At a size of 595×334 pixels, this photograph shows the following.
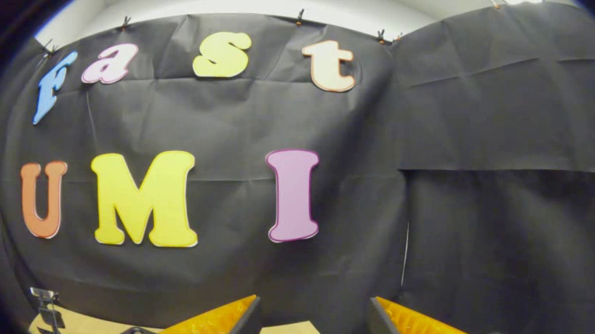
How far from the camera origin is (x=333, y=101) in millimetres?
800

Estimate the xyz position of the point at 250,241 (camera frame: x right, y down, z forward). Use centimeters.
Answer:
(-13.8, 23.7, 62.5)

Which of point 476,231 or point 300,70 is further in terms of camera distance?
point 300,70

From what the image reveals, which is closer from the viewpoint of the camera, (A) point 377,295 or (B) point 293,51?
(A) point 377,295

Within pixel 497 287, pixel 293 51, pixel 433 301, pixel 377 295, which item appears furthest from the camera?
pixel 293 51

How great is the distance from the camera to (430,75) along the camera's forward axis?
701 mm

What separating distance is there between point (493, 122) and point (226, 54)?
35.59 inches

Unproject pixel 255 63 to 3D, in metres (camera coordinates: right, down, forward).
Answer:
(-0.159, -0.435, 0.773)

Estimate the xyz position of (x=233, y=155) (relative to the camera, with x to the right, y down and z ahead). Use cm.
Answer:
(-19.0, -4.4, 67.9)

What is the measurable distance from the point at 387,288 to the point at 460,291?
293 millimetres

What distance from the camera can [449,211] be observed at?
2.043ft

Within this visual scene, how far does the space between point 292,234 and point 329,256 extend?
0.165 metres

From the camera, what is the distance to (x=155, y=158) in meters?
0.597

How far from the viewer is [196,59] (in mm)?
697

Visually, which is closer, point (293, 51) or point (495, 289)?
point (495, 289)

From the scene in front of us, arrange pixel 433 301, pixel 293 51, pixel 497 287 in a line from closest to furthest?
1. pixel 497 287
2. pixel 433 301
3. pixel 293 51

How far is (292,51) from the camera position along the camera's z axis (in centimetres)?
82.9

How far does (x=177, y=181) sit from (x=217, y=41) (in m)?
0.600

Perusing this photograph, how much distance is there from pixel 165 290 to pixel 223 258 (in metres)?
0.228

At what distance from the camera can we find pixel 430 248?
655 millimetres

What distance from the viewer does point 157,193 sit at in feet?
1.896

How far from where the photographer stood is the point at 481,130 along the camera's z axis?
0.520 m

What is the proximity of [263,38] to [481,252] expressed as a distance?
3.755ft
